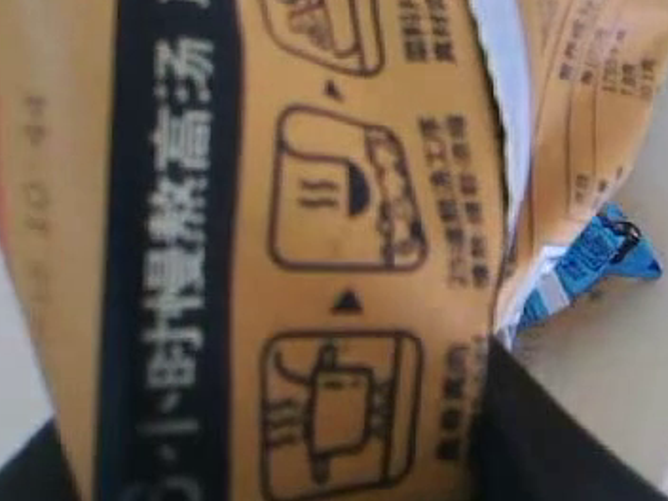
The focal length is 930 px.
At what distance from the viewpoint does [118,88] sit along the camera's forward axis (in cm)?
6.6

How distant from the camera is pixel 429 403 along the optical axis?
8.2 cm

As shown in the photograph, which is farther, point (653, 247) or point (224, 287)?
point (653, 247)

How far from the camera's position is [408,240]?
0.079m

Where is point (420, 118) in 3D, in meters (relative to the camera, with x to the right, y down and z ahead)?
(0.007, -0.011, 0.080)

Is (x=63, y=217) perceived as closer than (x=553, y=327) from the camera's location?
Yes

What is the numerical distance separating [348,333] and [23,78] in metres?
0.032

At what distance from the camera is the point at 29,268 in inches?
2.70

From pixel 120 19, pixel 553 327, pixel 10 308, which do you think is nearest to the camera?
pixel 120 19

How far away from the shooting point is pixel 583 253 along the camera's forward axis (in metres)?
0.435

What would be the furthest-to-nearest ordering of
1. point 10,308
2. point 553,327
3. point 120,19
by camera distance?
point 553,327, point 10,308, point 120,19

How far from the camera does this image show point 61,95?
0.215ft

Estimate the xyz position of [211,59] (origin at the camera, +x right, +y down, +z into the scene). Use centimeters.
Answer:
(-0.9, -1.4, 6.9)

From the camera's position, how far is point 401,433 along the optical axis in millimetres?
81

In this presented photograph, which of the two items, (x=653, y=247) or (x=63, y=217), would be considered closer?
(x=63, y=217)

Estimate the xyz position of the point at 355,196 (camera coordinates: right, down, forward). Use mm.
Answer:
(2, -4, 76)

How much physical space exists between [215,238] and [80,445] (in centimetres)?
1.8

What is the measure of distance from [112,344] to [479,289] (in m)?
0.032

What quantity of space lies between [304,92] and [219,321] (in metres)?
0.019

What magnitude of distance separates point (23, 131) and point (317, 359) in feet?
0.094

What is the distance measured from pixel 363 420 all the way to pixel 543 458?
1.6 centimetres

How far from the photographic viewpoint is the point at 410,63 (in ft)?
0.260

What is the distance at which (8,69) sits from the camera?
6.5 cm
